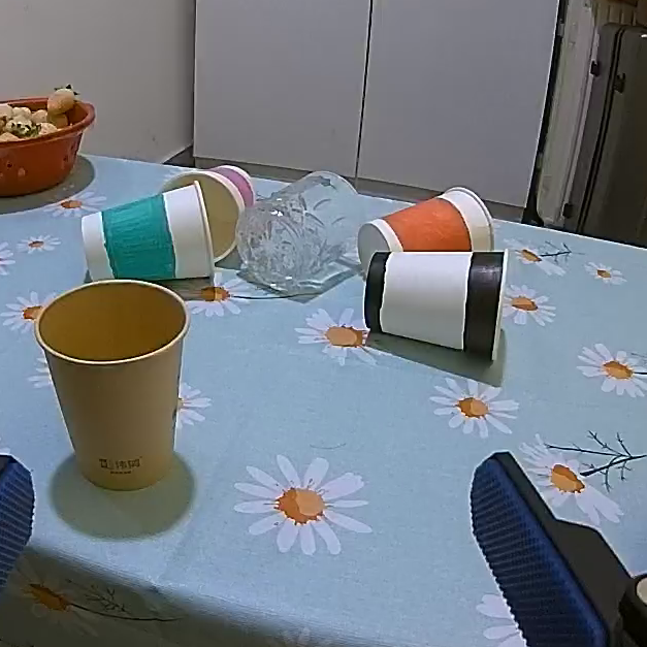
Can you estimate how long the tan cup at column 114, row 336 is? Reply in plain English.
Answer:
The length of the tan cup at column 114, row 336 is about 10.2 centimeters.
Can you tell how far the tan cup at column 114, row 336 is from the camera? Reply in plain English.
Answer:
The tan cup at column 114, row 336 has a depth from the camera of 31.4 centimeters.
